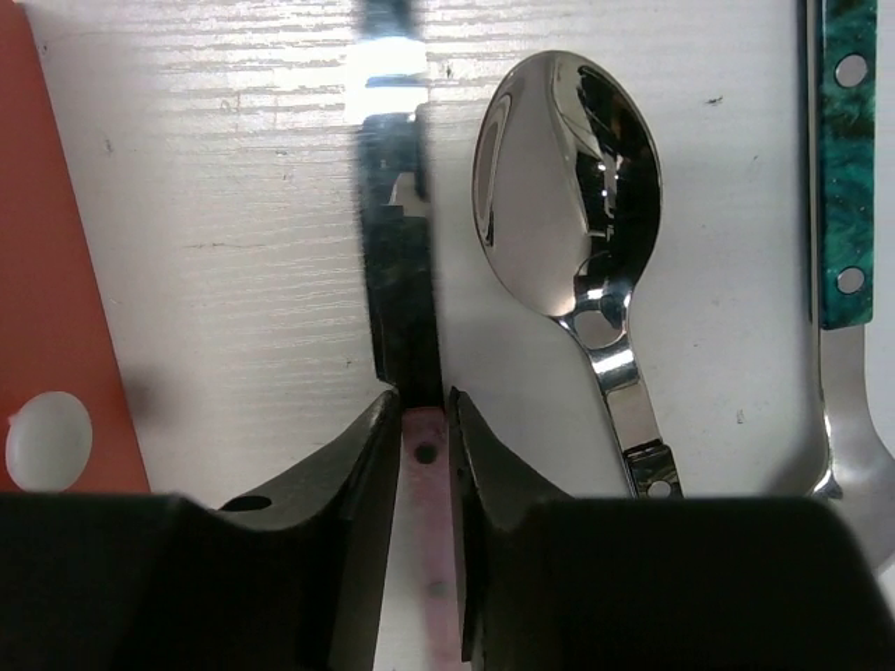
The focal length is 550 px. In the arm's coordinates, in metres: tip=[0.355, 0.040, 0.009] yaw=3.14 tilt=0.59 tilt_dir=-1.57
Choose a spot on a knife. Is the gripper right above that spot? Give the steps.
Knife: pixel (424, 455)
Going straight down, the gripper lands at: (424, 403)
Offset right in the picture ≈ 0.000 m
Offset up in the picture ≈ -0.016 m
Picture right, in the arm's axes = (cos(yaw), sin(yaw)) = (cos(3.14), sin(3.14)) = (-1.000, 0.002)
Picture up, in the arm's axes = (-sin(yaw), cos(yaw)) = (-0.002, -1.000)
Move = offset right · picture right + offset up · picture up = 0.000 · (-1.000, 0.002) + (-0.016) · (-0.002, -1.000) = (0.000, 0.016) m
New position = tip + move = (0.355, 0.040) + (0.000, 0.016) = (0.355, 0.056) m
Length of the move = √(0.000² + 0.016²) = 0.016 m
Lined up (within 0.02 m)? 0.016 < 0.02, so yes
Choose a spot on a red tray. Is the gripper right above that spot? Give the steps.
Red tray: pixel (42, 280)
Going straight down, the gripper lands at: (424, 403)
Offset right in the picture ≈ -0.084 m
Offset up in the picture ≈ 0.037 m
Picture right, in the arm's axes = (cos(yaw), sin(yaw)) = (cos(3.14), sin(3.14)) = (-1.000, 0.002)
Picture up, in the arm's axes = (-sin(yaw), cos(yaw)) = (-0.002, -1.000)
Move = offset right · picture right + offset up · picture up = -0.084 · (-1.000, 0.002) + 0.037 · (-0.002, -1.000) = (0.084, -0.037) m
New position = tip + move = (0.355, 0.040) + (0.084, -0.037) = (0.439, 0.003) m
Length of the move = √(0.084² + (-0.037)²) = 0.092 m
Lined up (within 0.02 m)? 0.092 ≥ 0.02, so no
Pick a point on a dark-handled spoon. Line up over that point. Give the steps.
Dark-handled spoon: pixel (567, 182)
Going straight down, the gripper lands at: (424, 403)
Offset right in the picture ≈ 0.030 m
Offset up in the picture ≈ 0.058 m
Picture right, in the arm's axes = (cos(yaw), sin(yaw)) = (cos(3.14), sin(3.14)) = (-1.000, 0.002)
Picture up, in the arm's axes = (-sin(yaw), cos(yaw)) = (-0.002, -1.000)
Move = offset right · picture right + offset up · picture up = 0.030 · (-1.000, 0.002) + 0.058 · (-0.002, -1.000) = (-0.030, -0.058) m
New position = tip + move = (0.355, 0.040) + (-0.030, -0.058) = (0.325, -0.018) m
Length of the move = √((-0.030)² + (-0.058)²) = 0.065 m
Lined up before the move (within 0.02 m)? 0.065 ≥ 0.02, so no
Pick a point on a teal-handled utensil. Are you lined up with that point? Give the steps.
Teal-handled utensil: pixel (843, 168)
Going straight down, the gripper lands at: (424, 403)
Offset right in the picture ≈ 0.096 m
Offset up in the picture ≈ 0.062 m
Picture right, in the arm's axes = (cos(yaw), sin(yaw)) = (cos(3.14), sin(3.14)) = (-1.000, 0.002)
Picture up, in the arm's axes = (-sin(yaw), cos(yaw)) = (-0.002, -1.000)
Move = offset right · picture right + offset up · picture up = 0.096 · (-1.000, 0.002) + 0.062 · (-0.002, -1.000) = (-0.096, -0.062) m
New position = tip + move = (0.355, 0.040) + (-0.096, -0.062) = (0.259, -0.022) m
Length of the move = √((-0.096)² + (-0.062)²) = 0.114 m
Lined up (within 0.02 m)? 0.114 ≥ 0.02, so no
